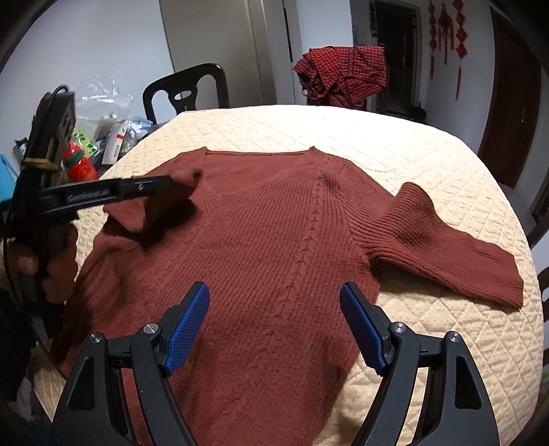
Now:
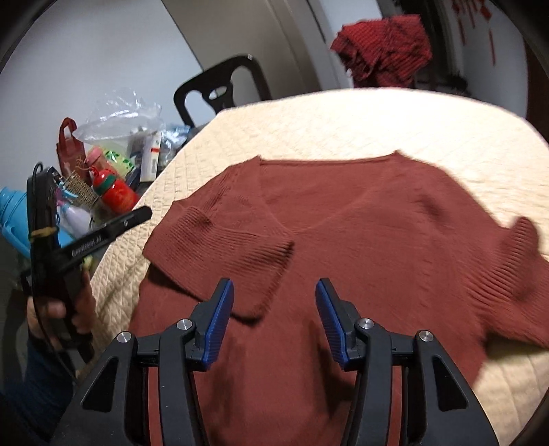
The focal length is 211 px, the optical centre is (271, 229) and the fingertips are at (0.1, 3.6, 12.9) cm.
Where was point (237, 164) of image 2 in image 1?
[188, 152]
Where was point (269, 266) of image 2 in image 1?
[198, 216]
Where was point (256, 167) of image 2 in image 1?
[202, 155]
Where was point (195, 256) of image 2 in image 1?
[145, 210]
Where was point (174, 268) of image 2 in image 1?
[127, 218]
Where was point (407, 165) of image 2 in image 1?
[318, 156]
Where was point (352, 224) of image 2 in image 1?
[265, 190]
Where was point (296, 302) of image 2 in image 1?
[214, 236]
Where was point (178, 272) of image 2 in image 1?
[129, 221]
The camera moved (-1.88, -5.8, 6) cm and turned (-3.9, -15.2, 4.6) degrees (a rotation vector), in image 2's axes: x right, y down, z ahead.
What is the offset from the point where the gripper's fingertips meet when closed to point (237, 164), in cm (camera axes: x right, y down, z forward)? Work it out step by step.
In image 1: (188, 152)
Lens distortion: too large to triangulate
Depth ≈ 29.7 cm
Right of the camera ≈ -5.0 cm
Down from the camera ≈ -9.5 cm
Offset = (right, down, depth) − fingertips = (-5.0, -9.5, 29.7) − (0.1, 3.6, 12.9) = (-5.1, -13.1, 16.8) cm
Would closing now pinch that exact spot? no
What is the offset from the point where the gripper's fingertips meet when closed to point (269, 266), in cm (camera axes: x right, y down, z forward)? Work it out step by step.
In image 1: (198, 216)
Lens distortion: small
Corrected for the turn = (198, 216) rotated by (3.9, 15.2, -4.6) degrees = (255, 206)
Shift in y = 206 − 266 = -60 px
Pixels from centre = 206 − 229 = -23 px
Depth = (focal length × move down − pixels from centre × move ahead) ÷ shift = (211 × (-5.8) − (-23) × 6) ÷ (-60) = (-1223.8 − (-138)) ÷ (-60) = -1085.8 ÷ (-60) = 18.1 cm
Right of the camera = (x − centre x) × depth ÷ focal length = (269 − 271) × 18.1 ÷ 211 = -0.2 cm
Down from the camera = (y − centre y) × depth ÷ focal length = (266 − 229) × 18.1 ÷ 211 = 3.2 cm
Offset = (right, down, depth) − fingertips = (-0.2, 3.2, 18.1) − (0.1, 3.6, 12.9) = (-0.3, -0.4, 5.2) cm
Would closing now pinch that exact spot? no
